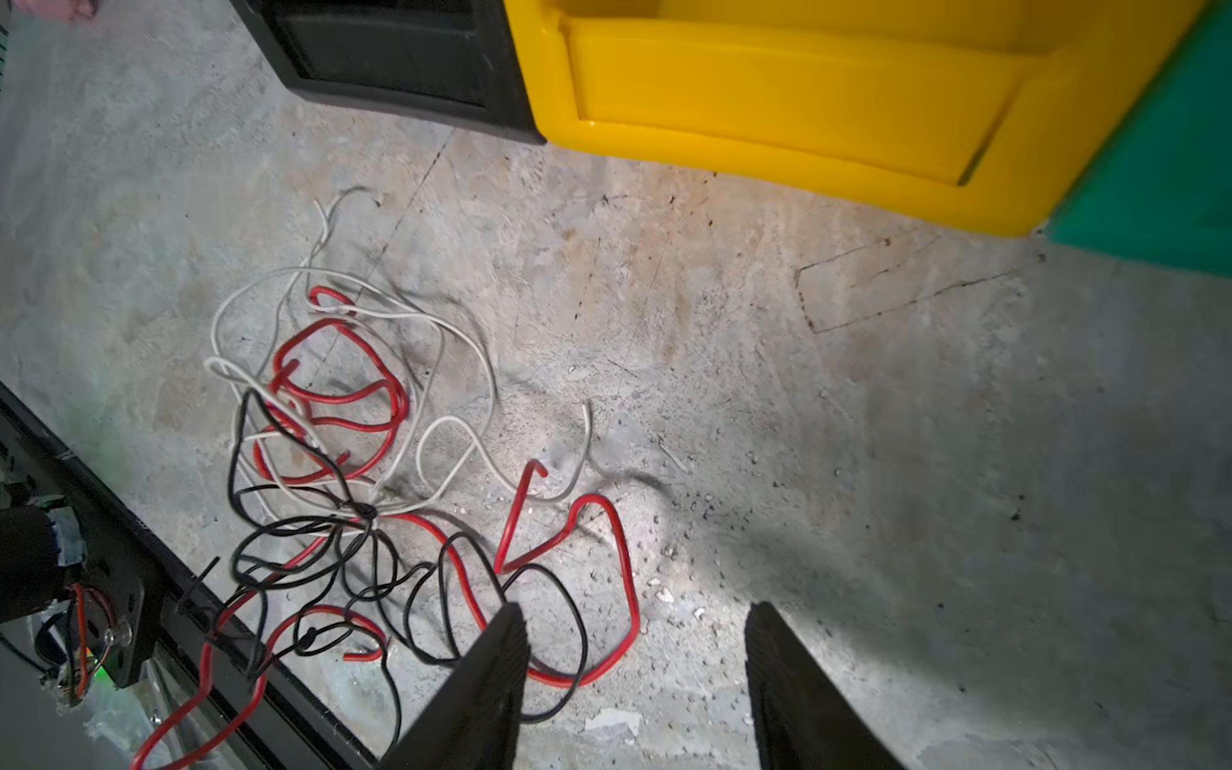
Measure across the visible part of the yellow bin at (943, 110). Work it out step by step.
Actual size ≈ 11.7 cm
Opposite edges: (534, 117), (1121, 117)
Size in the image = 1121 - 534 = 587 px
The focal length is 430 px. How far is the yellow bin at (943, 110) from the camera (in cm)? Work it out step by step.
Depth = focal length × actual size / size in the image = 430 × 11.7 / 587 = 8.6 cm
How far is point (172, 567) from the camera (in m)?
0.248
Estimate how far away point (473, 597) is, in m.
0.167
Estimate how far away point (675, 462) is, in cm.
14.0
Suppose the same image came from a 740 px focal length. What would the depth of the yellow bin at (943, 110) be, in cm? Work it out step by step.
Depth = focal length × actual size / size in the image = 740 × 11.7 / 587 = 14.7 cm
